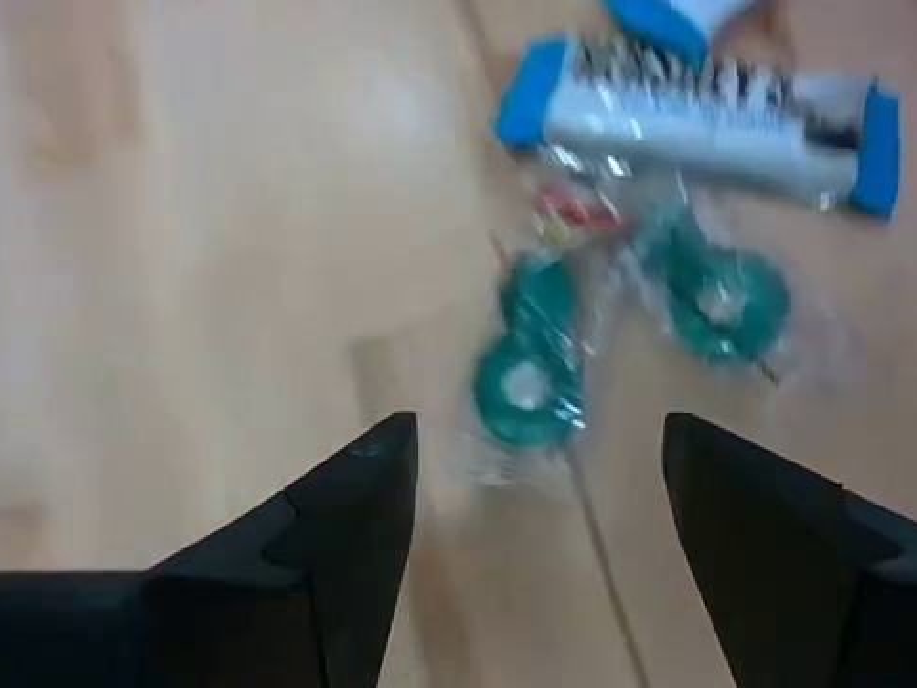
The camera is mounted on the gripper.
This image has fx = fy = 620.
Operator: Along the gripper's own up/down axis, how far is the blue-and-white bar at pixel (711, 104) from the gripper's pointing line? [m] A rough figure will do.
Robot: 0.06 m up in the wrist view.
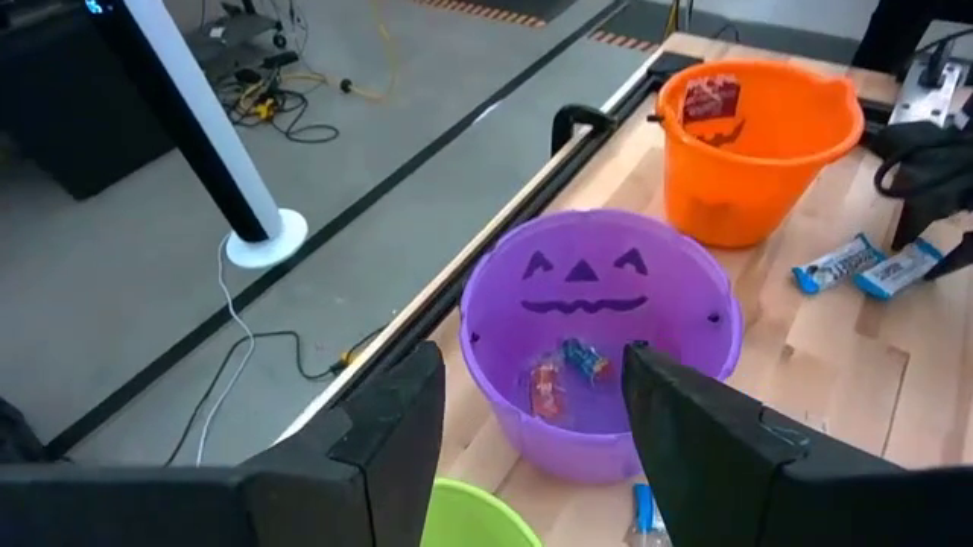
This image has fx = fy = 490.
Operator: Along the gripper's own up/down axis, how far is the green bucket at pixel (479, 521) from the gripper's pointing line? [m] A rough figure will do.
Robot: 0.17 m down in the wrist view.
